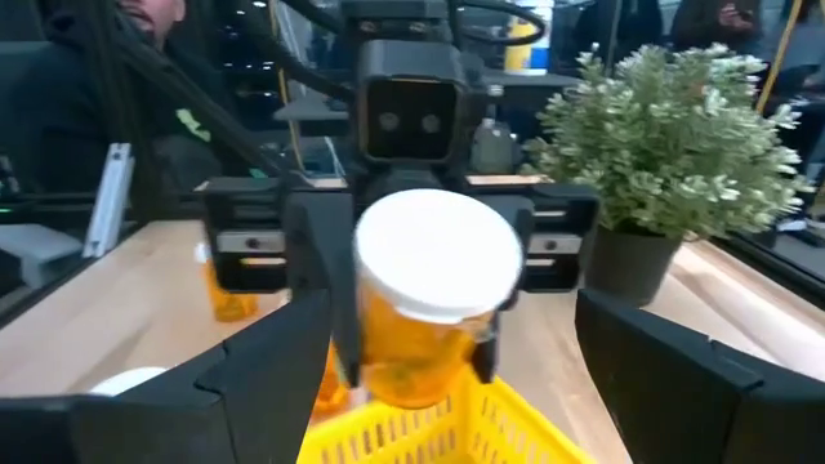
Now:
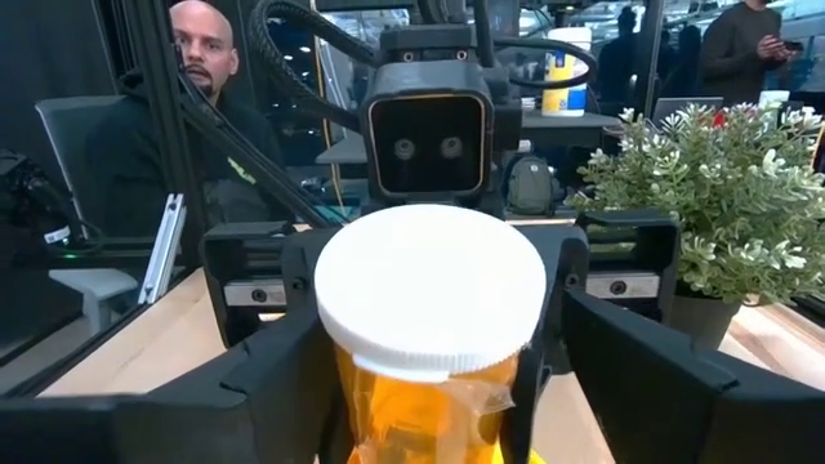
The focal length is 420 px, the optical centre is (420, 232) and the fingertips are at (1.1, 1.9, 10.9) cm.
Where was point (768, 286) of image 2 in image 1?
[706, 220]
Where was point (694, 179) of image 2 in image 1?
[645, 119]
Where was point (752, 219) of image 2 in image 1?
[694, 157]
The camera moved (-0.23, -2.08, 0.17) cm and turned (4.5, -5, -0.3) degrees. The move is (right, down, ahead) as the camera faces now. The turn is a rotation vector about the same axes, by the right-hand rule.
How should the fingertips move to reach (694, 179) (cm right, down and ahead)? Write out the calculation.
Same point in image 1: (645, 119)
Lens distortion: small
Without the rotation = (645, 119) rotated by (-4.5, 5, 0.3) degrees = (690, 150)
Disparity in y = 150 - 179 = -29 px
Pixels from centre = 150 - 232 = -82 px
Depth = (focal length × move down - pixels from centre × move ahead) / disparity = (420 × (-2.08) - (-82) × 0.17) / (-29) = (-873.6 - (-13.94)) / (-29) = -859.66 / (-29) = 29.6 cm
Right of the camera ≈ 19.5 cm
Down from the camera ≈ -3.8 cm
Offset = (right, down, depth) - fingertips = (19.5, -3.8, 29.6) - (1.1, 1.9, 10.9) = (18.4, -5.7, 18.7) cm
Would the fingertips close on that exact spot? no
